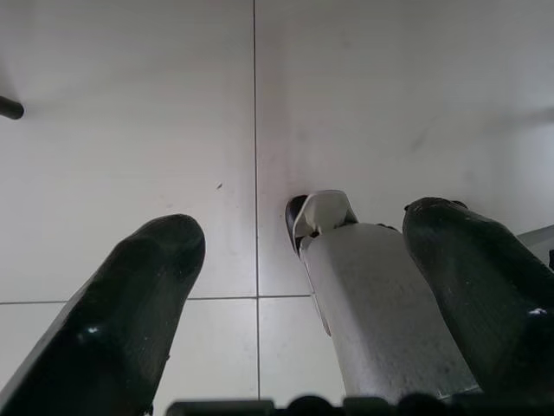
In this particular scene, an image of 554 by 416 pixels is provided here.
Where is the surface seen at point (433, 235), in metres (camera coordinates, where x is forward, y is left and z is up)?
(0.087, -0.038, -0.007)

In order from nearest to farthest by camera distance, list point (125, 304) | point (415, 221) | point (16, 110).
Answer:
point (125, 304), point (415, 221), point (16, 110)

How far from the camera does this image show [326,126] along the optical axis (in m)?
0.621

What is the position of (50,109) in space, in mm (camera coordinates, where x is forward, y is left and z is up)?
(593, 389, 164)

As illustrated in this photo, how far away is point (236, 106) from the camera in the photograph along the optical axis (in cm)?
59.8

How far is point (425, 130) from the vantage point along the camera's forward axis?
63.4cm

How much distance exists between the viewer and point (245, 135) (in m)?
0.606

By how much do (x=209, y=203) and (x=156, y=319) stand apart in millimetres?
549

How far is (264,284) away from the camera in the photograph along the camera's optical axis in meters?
0.633

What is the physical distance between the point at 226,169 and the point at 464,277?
55.5cm

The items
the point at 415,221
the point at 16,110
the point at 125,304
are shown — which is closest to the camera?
the point at 125,304

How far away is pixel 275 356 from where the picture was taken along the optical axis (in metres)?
0.632

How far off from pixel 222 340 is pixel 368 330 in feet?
1.823

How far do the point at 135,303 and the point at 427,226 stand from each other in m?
0.070

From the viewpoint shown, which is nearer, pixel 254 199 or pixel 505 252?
pixel 505 252

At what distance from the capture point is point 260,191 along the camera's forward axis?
622 mm

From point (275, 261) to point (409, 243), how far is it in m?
0.542

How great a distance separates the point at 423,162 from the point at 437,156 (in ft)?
0.093

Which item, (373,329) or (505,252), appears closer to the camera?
(505,252)

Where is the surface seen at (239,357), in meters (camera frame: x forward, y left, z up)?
(0.634, 0.074, -0.272)

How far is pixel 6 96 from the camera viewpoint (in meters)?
0.591

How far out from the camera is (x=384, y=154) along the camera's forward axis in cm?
63.1

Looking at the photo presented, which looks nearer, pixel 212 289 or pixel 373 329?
pixel 373 329
